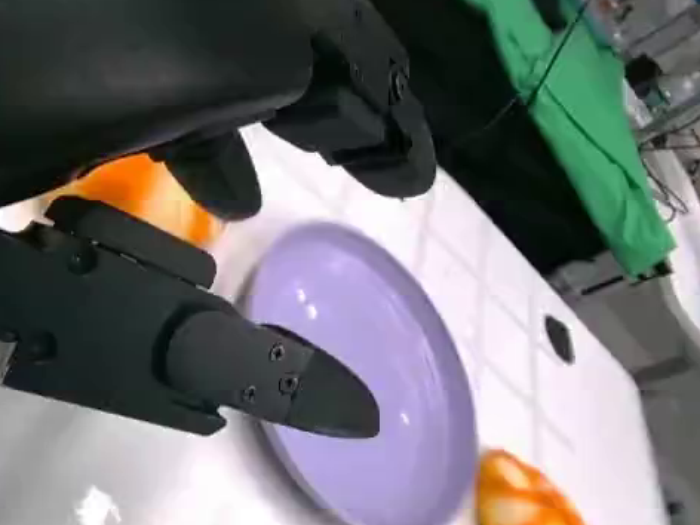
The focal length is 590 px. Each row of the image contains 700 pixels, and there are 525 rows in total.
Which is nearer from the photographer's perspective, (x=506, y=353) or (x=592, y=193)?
(x=506, y=353)

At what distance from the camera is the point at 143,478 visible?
0.244 meters

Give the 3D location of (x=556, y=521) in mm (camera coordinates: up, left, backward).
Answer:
(-173, -137, -397)

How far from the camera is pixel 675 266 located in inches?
41.41

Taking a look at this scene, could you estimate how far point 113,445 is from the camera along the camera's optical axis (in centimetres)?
24.0

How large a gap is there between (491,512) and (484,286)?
24.0 cm

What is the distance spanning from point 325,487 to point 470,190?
618 mm

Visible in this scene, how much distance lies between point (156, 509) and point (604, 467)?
0.503 meters

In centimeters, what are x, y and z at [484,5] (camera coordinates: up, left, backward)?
(31.3, -16.2, -70.5)

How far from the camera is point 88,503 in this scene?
22.3 centimetres

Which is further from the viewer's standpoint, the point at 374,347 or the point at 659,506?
the point at 659,506

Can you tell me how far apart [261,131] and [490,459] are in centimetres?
29.2

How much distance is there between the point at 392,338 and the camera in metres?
0.413

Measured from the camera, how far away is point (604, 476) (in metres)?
0.592

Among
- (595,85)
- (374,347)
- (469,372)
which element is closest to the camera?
(374,347)

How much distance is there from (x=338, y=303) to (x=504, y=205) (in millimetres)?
537

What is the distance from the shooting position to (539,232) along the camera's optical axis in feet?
2.865

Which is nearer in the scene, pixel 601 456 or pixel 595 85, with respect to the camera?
pixel 601 456

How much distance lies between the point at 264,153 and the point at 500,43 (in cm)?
43.9

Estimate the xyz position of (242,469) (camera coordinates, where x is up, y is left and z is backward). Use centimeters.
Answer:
(-10.1, 5.2, -28.3)

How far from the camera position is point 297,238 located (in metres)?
0.360

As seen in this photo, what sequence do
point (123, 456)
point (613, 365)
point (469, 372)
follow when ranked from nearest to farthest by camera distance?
point (123, 456) → point (469, 372) → point (613, 365)

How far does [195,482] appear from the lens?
10.26 inches
